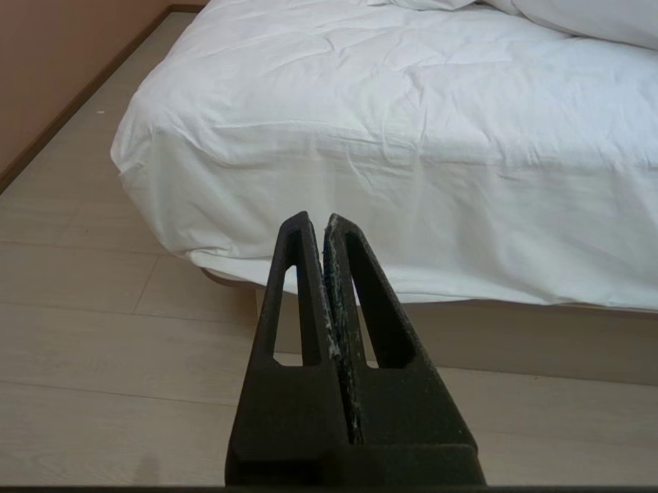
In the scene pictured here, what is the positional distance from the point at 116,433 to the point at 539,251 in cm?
77.5

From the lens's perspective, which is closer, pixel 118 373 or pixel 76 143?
pixel 118 373

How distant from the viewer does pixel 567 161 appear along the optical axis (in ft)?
1.91

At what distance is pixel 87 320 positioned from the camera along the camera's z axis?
0.99m

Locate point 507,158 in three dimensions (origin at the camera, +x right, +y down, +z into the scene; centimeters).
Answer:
(21.4, -10.6, 58.3)

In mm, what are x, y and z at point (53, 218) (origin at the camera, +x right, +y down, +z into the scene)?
(-771, -78, 1224)

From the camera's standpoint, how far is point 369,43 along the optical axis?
0.72 meters

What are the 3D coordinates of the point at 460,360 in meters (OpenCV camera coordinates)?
(0.259, 0.230, 0.954)

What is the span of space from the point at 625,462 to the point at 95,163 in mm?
1532

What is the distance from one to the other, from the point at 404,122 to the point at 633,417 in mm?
772

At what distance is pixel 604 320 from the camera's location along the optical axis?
0.85 meters

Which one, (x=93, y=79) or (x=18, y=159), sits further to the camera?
(x=93, y=79)

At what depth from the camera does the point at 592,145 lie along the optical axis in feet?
1.90

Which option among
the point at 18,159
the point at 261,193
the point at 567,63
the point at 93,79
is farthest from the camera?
the point at 93,79

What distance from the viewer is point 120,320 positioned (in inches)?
39.23

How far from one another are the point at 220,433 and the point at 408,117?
2.080 ft

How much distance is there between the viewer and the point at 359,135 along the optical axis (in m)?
0.58

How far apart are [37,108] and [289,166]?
1.26 m

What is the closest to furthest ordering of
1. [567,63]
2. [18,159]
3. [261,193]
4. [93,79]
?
[261,193] < [567,63] < [18,159] < [93,79]

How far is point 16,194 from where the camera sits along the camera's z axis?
1.29 metres

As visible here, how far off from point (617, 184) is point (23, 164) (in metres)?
1.54

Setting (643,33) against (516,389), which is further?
(516,389)

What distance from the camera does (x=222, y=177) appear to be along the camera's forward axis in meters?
0.63
